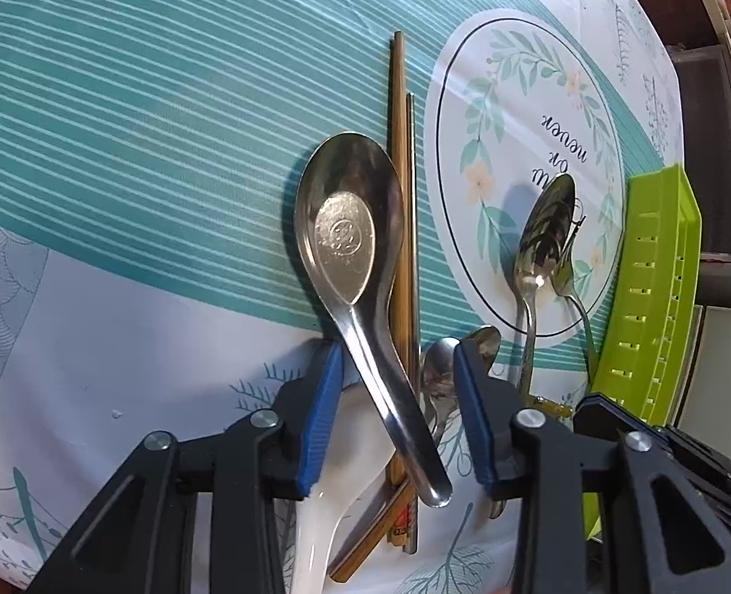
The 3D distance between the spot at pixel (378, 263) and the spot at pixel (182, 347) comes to 7 cm.
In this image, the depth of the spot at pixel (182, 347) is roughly 11 cm.
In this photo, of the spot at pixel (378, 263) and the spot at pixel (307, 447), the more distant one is the spot at pixel (378, 263).
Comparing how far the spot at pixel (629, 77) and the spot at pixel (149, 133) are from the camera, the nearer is the spot at pixel (149, 133).
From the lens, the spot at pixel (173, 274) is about 10 cm away.
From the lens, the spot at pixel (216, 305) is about 11 cm away.
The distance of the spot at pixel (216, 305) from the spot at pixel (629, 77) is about 38 cm.
